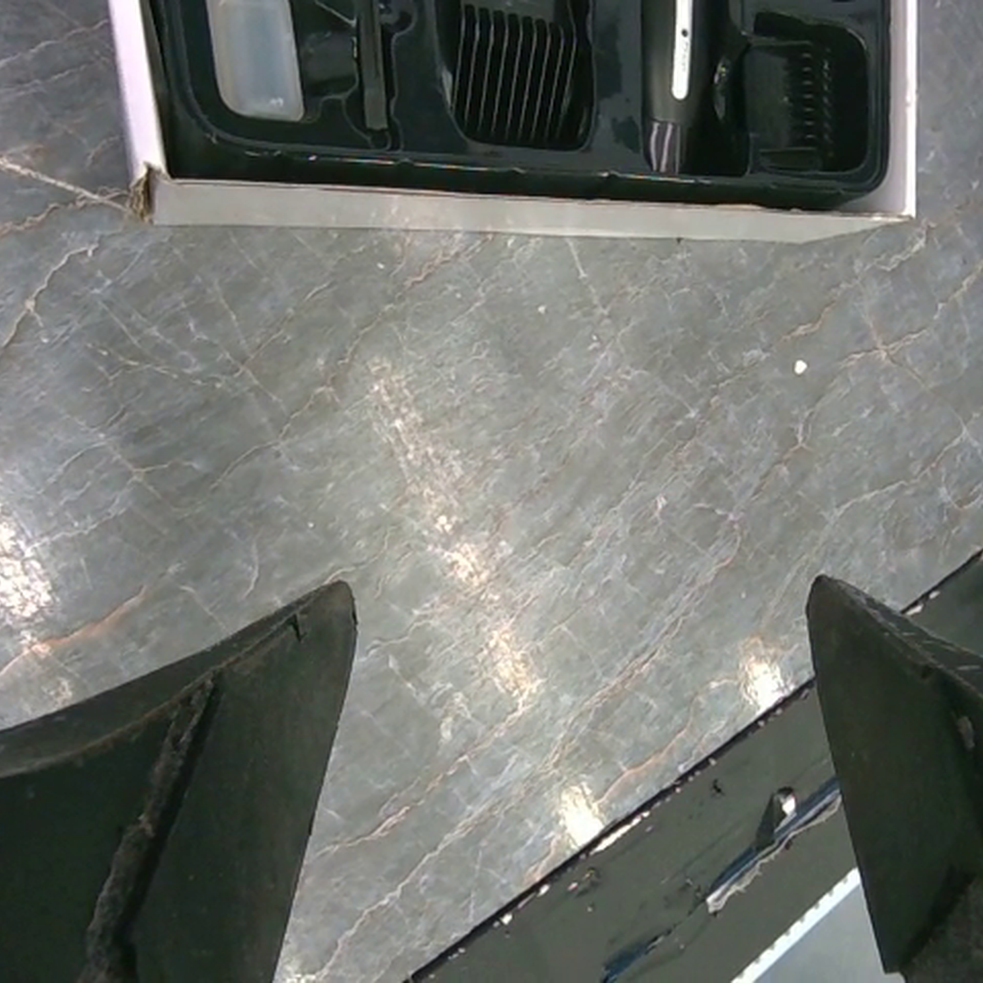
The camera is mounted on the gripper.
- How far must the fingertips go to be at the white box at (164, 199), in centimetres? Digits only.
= 16.2
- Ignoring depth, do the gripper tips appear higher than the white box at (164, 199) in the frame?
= No.
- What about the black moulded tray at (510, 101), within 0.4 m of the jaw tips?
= Yes.
